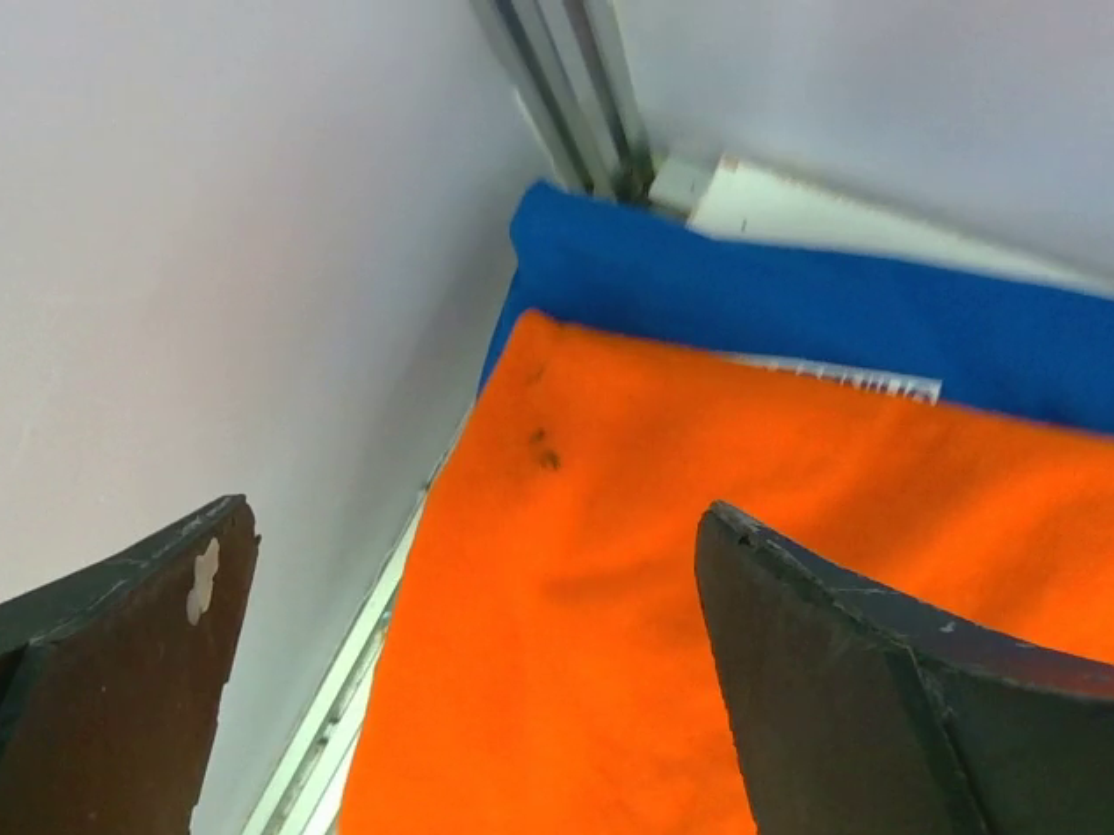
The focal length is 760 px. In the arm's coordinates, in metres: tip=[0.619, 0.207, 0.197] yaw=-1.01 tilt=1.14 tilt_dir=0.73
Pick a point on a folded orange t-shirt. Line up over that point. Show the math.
Folded orange t-shirt: pixel (589, 580)
Where the gripper would land: (576, 555)
Offset right in the image ≈ 0.004 m
Offset up in the image ≈ -0.008 m
Image right, in the arm's axes = (cos(yaw), sin(yaw)) = (cos(-1.01), sin(-1.01)) = (0.532, -0.847)
Image up, in the arm's axes = (-sin(yaw), cos(yaw)) = (0.847, 0.532)
Move = offset right × image right + offset up × image up = 0.004 × (0.532, -0.847) + (-0.008) × (0.847, 0.532) = (-0.005, -0.008) m
Goal = tip + move = (0.619, 0.207) + (-0.005, -0.008) = (0.614, 0.199) m
Distance to move = √((-0.005)² + (-0.008)²) = 0.009 m
Lined up before the move (within 0.02 m)? 0.009 < 0.02, so yes
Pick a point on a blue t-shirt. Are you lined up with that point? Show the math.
Blue t-shirt: pixel (854, 317)
Where the gripper would land: (576, 555)
Offset right in the image ≈ 0.088 m
Offset up in the image ≈ 0.070 m
Image right, in the arm's axes = (cos(yaw), sin(yaw)) = (cos(-1.01), sin(-1.01)) = (0.532, -0.847)
Image up, in the arm's axes = (-sin(yaw), cos(yaw)) = (0.847, 0.532)
Move = offset right × image right + offset up × image up = 0.088 × (0.532, -0.847) + 0.070 × (0.847, 0.532) = (0.106, -0.037) m
Goal = tip + move = (0.619, 0.207) + (0.106, -0.037) = (0.725, 0.170) m
Distance to move = √(0.106² + (-0.037)²) = 0.112 m
Lined up (within 0.02 m)? 0.112 ≥ 0.02, so no
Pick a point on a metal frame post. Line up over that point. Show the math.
Metal frame post: pixel (578, 90)
Where the gripper would land: (576, 555)
Offset right in the image ≈ 0.005 m
Offset up in the image ≈ 0.175 m
Image right, in the arm's axes = (cos(yaw), sin(yaw)) = (cos(-1.01), sin(-1.01)) = (0.532, -0.847)
Image up, in the arm's axes = (-sin(yaw), cos(yaw)) = (0.847, 0.532)
Move = offset right × image right + offset up × image up = 0.005 × (0.532, -0.847) + 0.175 × (0.847, 0.532) = (0.151, 0.089) m
Goal = tip + move = (0.619, 0.207) + (0.151, 0.089) = (0.770, 0.296) m
Distance to move = √(0.151² + 0.089²) = 0.175 m
Lined up before the move (within 0.02 m)? 0.175 ≥ 0.02, so no
